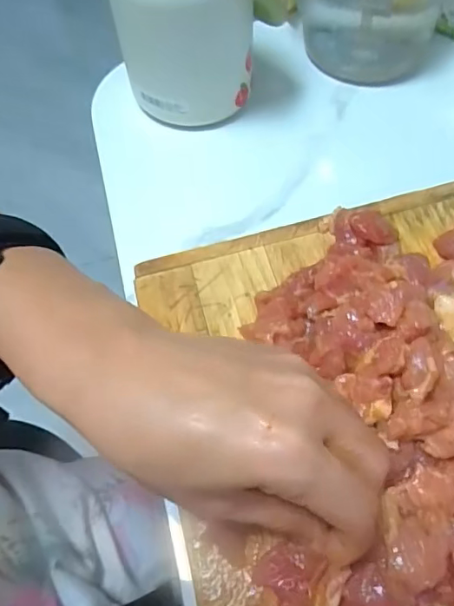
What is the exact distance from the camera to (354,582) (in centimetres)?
20.7

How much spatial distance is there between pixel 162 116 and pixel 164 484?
31.3 cm

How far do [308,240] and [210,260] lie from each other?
0.063 metres

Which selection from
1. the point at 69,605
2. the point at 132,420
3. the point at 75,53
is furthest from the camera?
the point at 75,53

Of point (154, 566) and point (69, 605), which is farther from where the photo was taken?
point (154, 566)

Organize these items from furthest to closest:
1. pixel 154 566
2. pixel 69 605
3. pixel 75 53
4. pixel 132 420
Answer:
pixel 75 53 → pixel 154 566 → pixel 69 605 → pixel 132 420

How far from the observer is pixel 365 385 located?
0.228m

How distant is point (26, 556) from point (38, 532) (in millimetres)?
20

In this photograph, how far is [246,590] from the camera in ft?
0.713

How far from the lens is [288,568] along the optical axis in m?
0.218

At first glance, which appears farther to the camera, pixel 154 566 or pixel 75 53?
pixel 75 53

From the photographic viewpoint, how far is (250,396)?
177mm

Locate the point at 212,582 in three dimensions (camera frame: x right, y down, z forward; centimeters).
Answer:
(-0.5, 12.2, 22.1)

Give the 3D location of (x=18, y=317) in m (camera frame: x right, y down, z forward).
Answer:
(-0.080, 0.006, 0.208)

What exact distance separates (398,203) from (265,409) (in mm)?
211

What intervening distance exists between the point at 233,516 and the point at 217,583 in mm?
48

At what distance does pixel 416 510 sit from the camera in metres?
0.217

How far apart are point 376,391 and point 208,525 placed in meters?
0.098

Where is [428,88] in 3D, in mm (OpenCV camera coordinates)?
(174, -182, 422)

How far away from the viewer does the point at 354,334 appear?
0.798ft

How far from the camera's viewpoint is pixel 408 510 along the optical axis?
0.714ft

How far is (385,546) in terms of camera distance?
20.6 cm

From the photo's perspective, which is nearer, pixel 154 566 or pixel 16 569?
pixel 16 569
